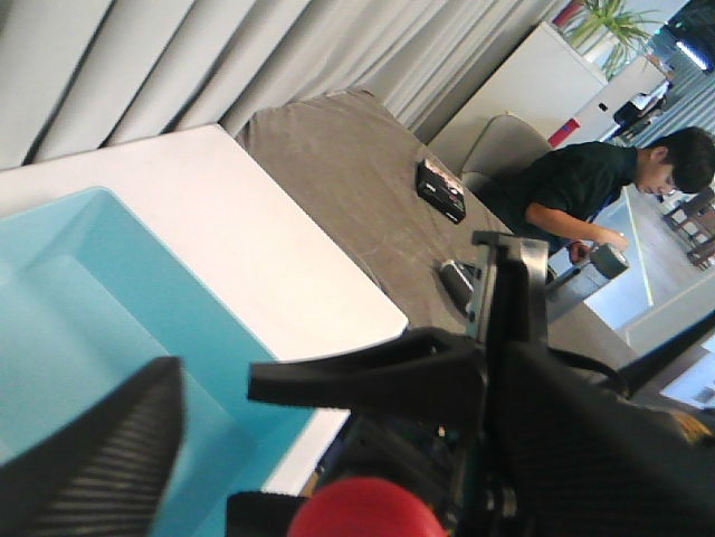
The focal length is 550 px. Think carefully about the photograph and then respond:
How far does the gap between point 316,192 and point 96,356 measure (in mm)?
592

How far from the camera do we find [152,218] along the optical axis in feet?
2.370

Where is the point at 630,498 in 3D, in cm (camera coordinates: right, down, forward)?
(3.6, 3.3, 7.2)

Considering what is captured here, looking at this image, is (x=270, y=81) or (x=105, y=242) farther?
(x=270, y=81)

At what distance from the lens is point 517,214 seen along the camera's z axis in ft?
7.356

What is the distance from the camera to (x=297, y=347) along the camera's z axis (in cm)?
74.7

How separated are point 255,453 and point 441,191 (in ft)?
3.296

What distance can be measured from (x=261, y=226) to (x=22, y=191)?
0.338 meters

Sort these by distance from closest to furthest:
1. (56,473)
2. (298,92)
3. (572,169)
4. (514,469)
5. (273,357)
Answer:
(56,473) < (514,469) < (273,357) < (298,92) < (572,169)

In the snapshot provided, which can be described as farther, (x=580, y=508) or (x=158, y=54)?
(x=158, y=54)

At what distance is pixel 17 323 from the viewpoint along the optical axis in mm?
519

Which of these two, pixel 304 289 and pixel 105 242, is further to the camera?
pixel 304 289

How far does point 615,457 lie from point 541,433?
21 millimetres

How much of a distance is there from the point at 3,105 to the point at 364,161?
88.1 cm

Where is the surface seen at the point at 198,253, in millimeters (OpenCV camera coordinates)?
(-215, 13, 739)

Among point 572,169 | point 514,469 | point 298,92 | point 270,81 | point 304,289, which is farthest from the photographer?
point 572,169

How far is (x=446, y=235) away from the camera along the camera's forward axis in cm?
134.3

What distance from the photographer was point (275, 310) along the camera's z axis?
76.5cm

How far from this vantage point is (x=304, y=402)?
187 mm

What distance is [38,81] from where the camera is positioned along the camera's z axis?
0.519 m

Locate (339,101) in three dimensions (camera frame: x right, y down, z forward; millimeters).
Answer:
(-51, -385, 1482)

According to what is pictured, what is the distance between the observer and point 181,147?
86.6 centimetres

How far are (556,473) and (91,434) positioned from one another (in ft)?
0.238
